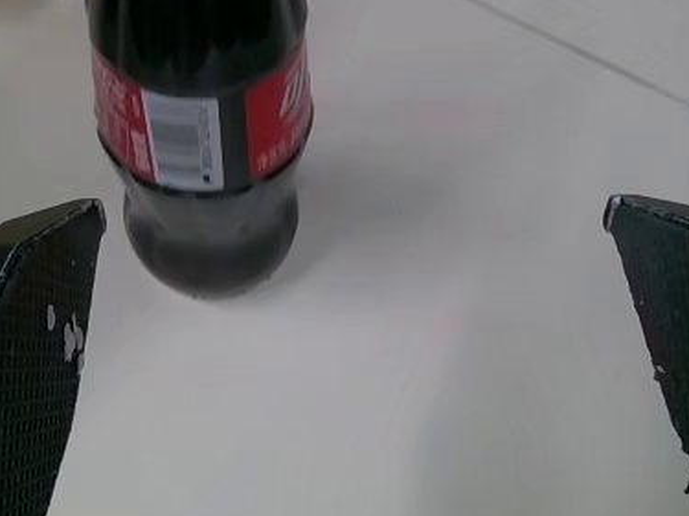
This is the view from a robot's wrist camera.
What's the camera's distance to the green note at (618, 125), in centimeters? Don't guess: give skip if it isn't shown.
skip

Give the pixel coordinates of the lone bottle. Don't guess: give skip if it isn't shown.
(197, 76)

